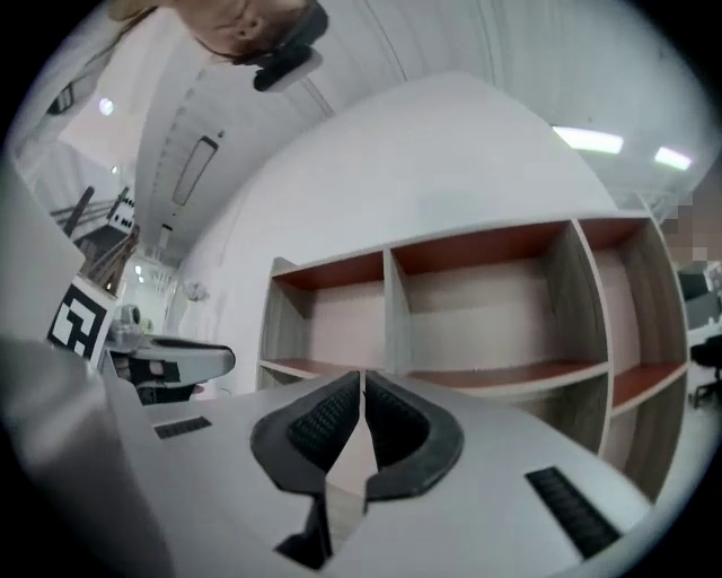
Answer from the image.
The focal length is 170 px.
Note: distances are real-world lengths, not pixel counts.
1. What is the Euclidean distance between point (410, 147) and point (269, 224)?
Looks like 77.3 centimetres.
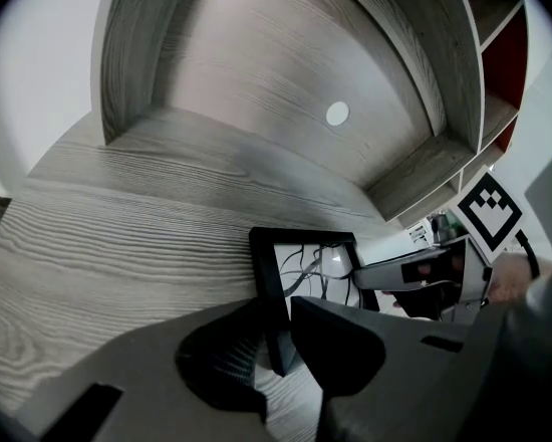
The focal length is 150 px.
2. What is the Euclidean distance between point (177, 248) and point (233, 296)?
Looks like 5.2 centimetres.
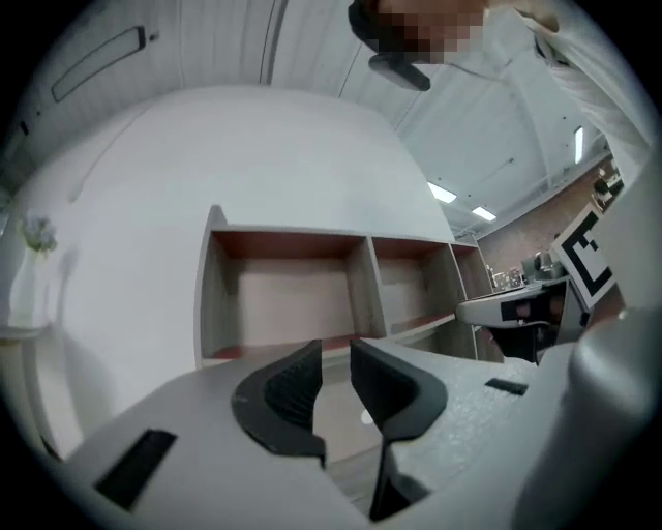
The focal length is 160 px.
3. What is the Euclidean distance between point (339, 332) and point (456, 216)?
Looks like 497.0 centimetres.
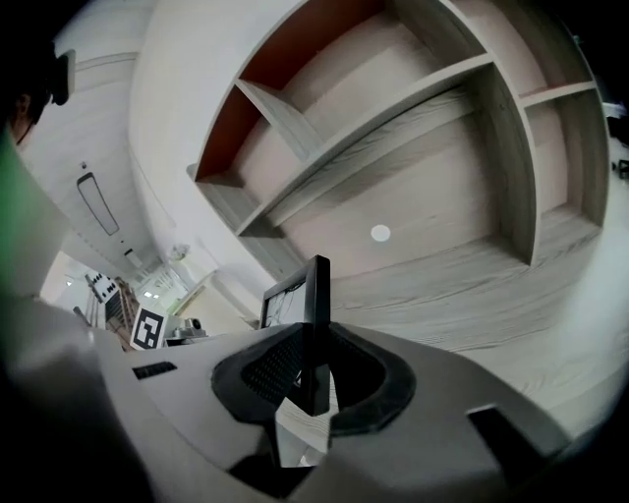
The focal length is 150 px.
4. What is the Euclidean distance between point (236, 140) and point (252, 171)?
Looks like 10.3 centimetres.
